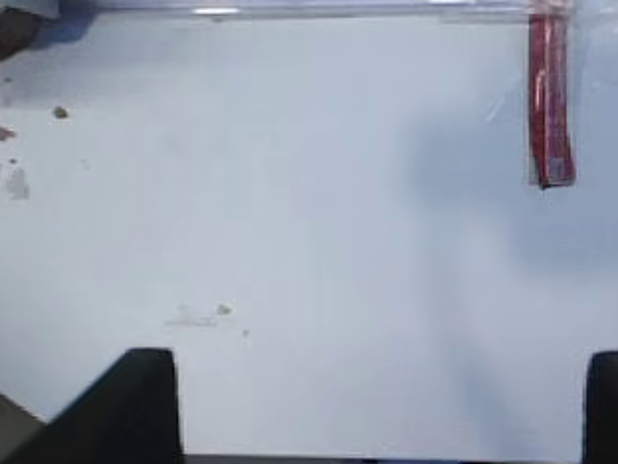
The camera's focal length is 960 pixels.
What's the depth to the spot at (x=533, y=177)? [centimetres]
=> around 25.9 cm
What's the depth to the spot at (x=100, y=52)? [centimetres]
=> around 27.5 cm
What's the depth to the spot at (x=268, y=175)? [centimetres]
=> around 27.1 cm
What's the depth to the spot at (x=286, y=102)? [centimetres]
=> around 26.8 cm
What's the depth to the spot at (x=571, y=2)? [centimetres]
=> around 25.3 cm
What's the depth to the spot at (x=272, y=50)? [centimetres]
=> around 26.7 cm
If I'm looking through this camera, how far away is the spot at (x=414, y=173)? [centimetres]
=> around 26.4 cm
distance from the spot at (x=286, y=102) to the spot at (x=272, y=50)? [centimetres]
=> around 1.5 cm
